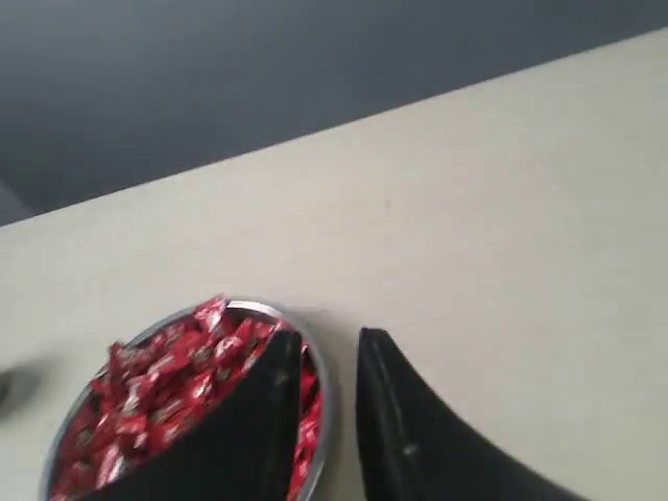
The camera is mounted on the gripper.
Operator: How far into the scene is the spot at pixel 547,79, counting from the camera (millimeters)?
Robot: 561
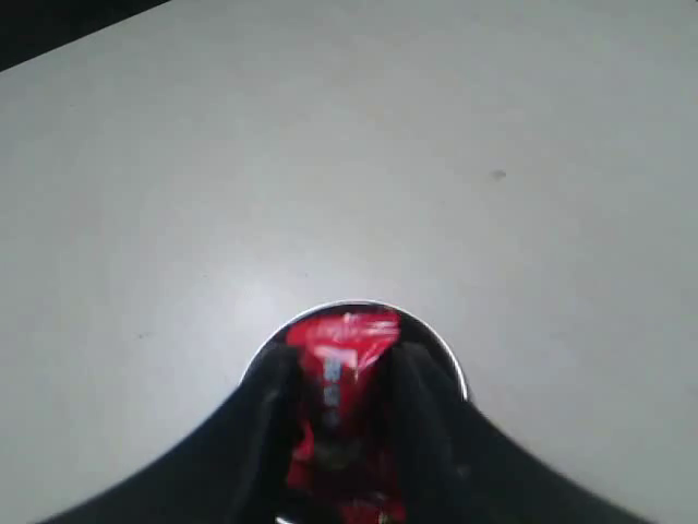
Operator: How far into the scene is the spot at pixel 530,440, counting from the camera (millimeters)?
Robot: 204
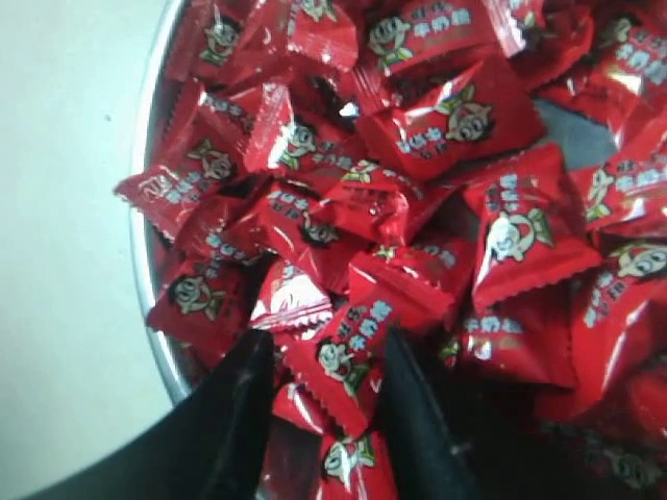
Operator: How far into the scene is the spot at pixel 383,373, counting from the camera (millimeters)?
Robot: 119
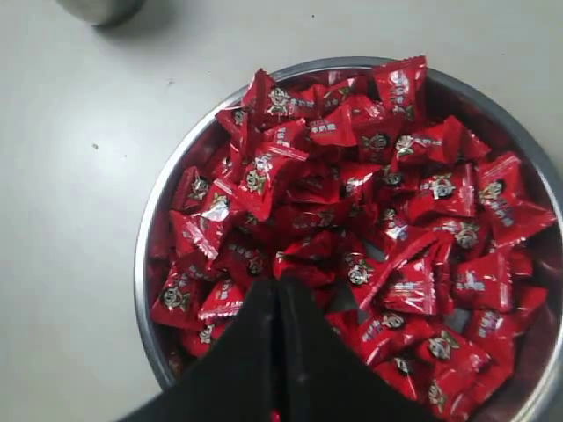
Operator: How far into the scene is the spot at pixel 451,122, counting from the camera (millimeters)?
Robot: 240
